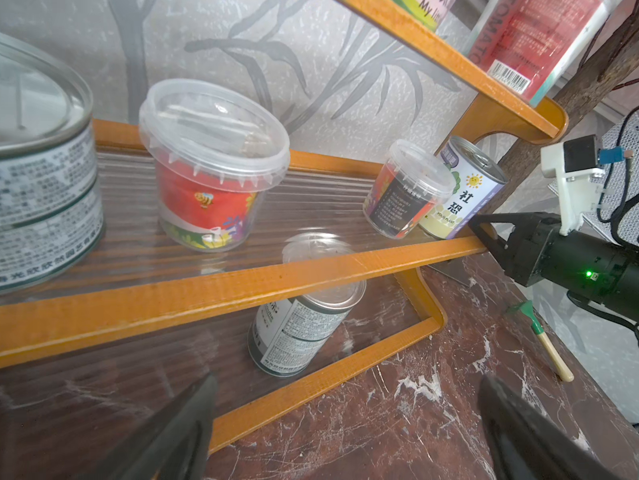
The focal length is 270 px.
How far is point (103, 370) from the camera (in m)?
0.220
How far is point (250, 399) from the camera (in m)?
0.257
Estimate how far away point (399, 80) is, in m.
0.590
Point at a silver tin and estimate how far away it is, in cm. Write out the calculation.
Pixel: (33, 217)
Endpoints: (32, 47), (32, 284)
Size in pixels = 284 − 47 = 237 px
Real size ≈ 8.9 cm
Distance = focal length × real size ÷ size in pixels = 270 × 8.9 ÷ 237 = 10.1 cm
